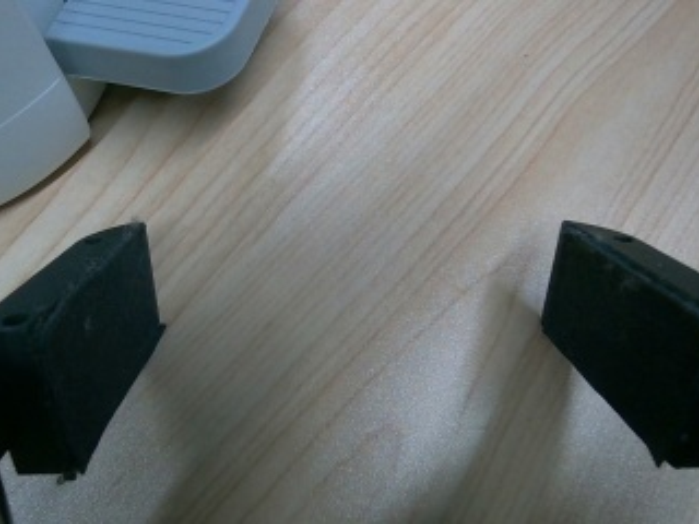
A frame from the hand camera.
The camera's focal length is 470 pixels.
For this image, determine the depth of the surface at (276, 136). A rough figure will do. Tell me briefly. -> Somewhere near 12 cm.
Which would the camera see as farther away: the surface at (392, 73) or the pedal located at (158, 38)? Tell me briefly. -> I'd go with the surface at (392, 73).
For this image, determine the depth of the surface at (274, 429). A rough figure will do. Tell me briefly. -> Looks like 9 cm.
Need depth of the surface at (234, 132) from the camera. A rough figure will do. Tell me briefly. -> Roughly 12 cm.
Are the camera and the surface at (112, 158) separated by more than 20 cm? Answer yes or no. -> No.
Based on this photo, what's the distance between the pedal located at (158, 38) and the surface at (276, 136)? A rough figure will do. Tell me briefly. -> Around 4 cm, point to point.
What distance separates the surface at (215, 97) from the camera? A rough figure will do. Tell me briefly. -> About 12 cm.
